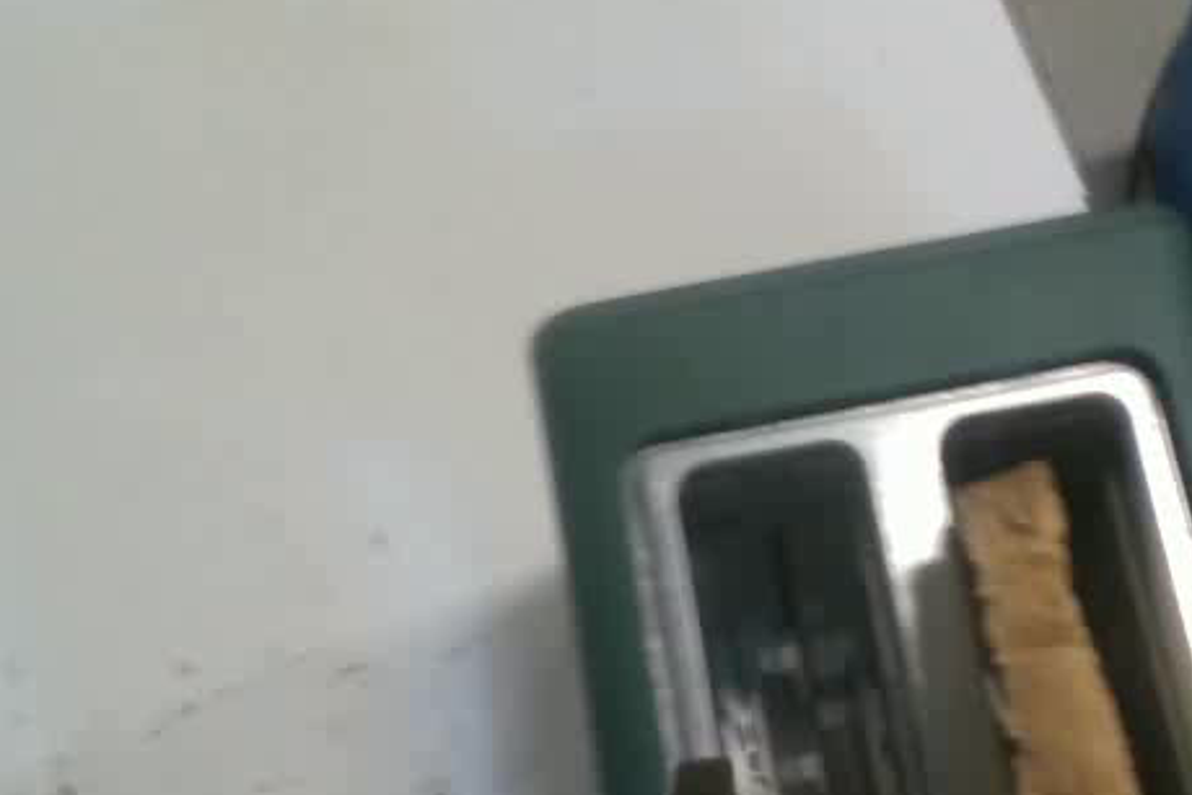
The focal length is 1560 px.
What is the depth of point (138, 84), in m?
0.487
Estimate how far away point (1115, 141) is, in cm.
110.2
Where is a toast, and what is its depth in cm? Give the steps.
Location: (1066, 760)
Edge pixels: (1014, 773), (1127, 744)
Span in the image = sqrt((1127 - 1014)^2 + (773 - 744)^2) = 117 px
Physical span ≈ 1.6 cm
Depth = focal length * physical span / span in the image = 1560 * 1.6 / 117 = 21.3 cm
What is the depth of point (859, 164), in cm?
47.4
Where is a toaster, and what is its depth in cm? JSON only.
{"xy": [734, 369], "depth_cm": 28.6}
